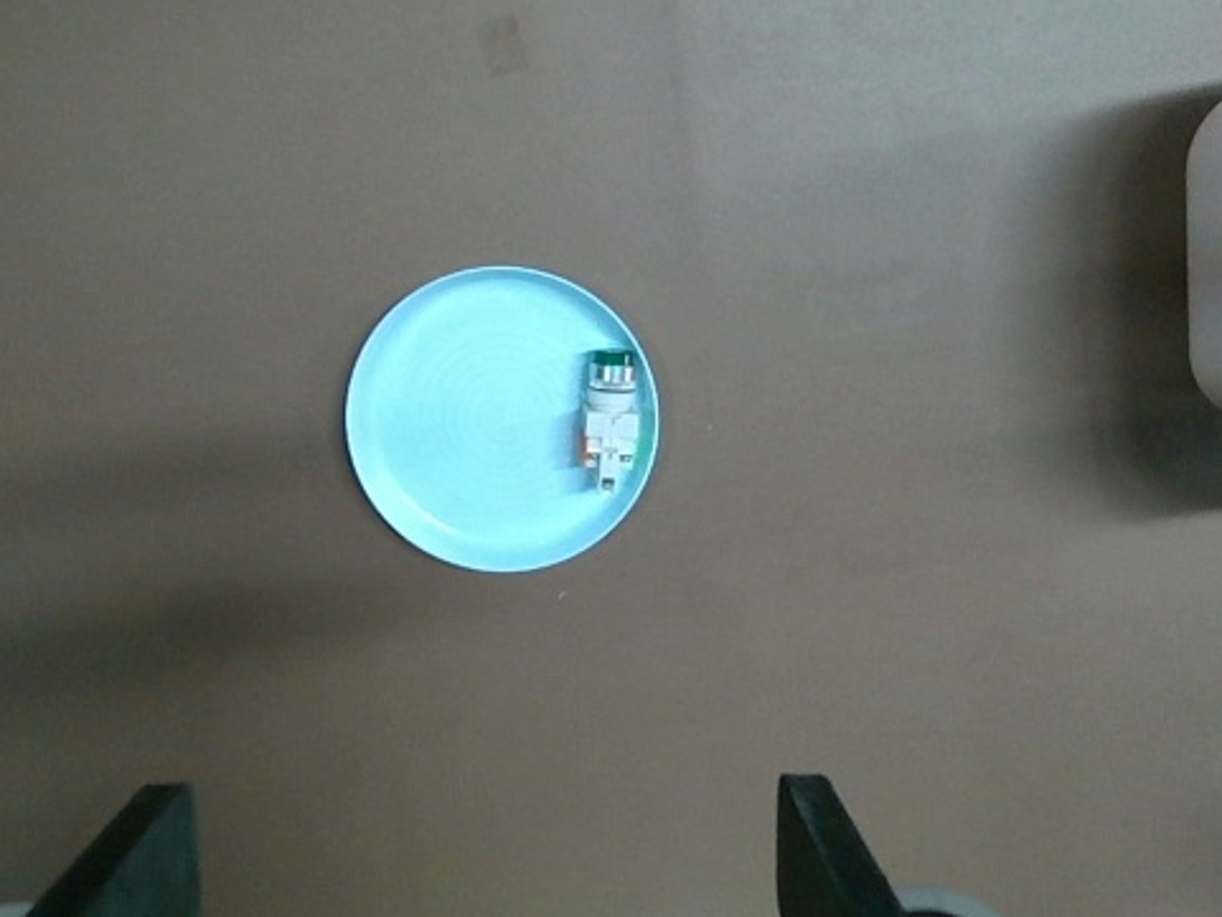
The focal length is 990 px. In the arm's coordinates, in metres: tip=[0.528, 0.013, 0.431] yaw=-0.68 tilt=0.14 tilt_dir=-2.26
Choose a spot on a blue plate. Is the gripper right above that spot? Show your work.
Blue plate: pixel (471, 374)
Going straight down, the gripper lands at: (538, 370)
Error right in the image: about -0.040 m
Error up in the image: about -0.001 m
Image right, in the arm's axes = (cos(yaw), sin(yaw)) = (cos(-0.68), sin(-0.68)) = (0.778, -0.629)
Image up, in the arm's axes = (-sin(yaw), cos(yaw)) = (0.629, 0.778)
Move = error right * image right + error up * image up = -0.040 * (0.778, -0.629) + (-0.001) * (0.629, 0.778) = (-0.032, 0.024) m
New position = tip + move = (0.528, 0.013) + (-0.032, 0.024) = (0.496, 0.037) m
Length of the move = sqrt((-0.032)^2 + 0.024^2) = 0.040 m
Lined up (within 0.02 m)? 0.040 >= 0.02, so no
